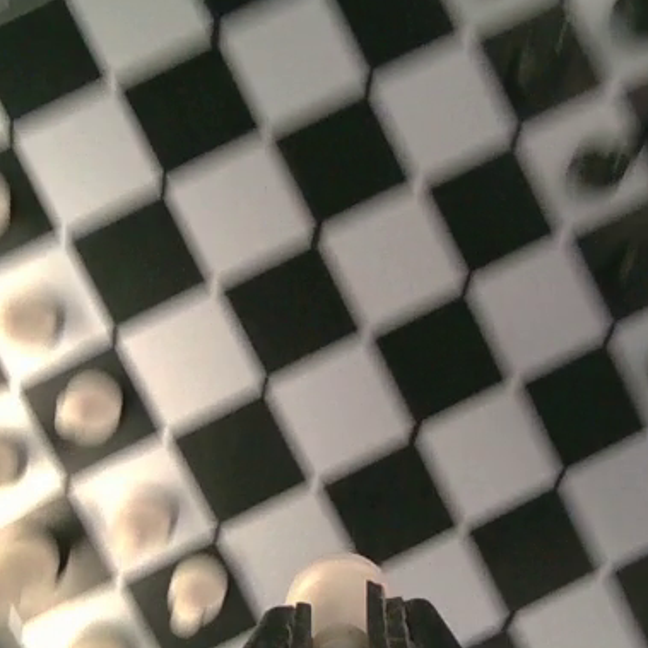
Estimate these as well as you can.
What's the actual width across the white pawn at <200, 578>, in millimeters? 16 millimeters
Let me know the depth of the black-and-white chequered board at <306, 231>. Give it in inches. 8.2 inches
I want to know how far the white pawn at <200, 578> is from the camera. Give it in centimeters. 20.5 centimeters
